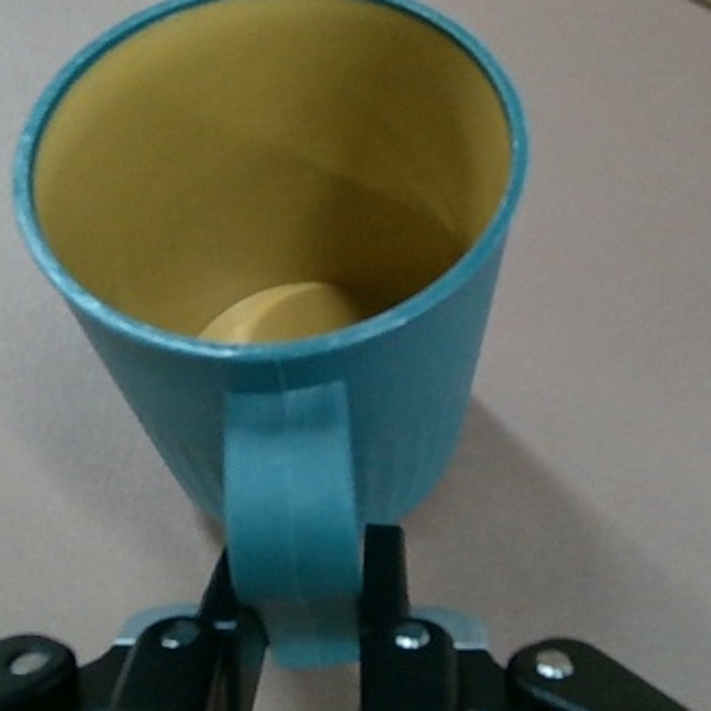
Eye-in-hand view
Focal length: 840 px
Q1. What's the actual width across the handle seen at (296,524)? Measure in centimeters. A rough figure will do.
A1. 2cm

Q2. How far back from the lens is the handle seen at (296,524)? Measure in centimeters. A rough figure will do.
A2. 11cm

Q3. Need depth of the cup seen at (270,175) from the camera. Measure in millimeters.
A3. 190mm

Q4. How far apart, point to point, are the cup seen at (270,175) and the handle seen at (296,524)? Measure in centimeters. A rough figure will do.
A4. 10cm

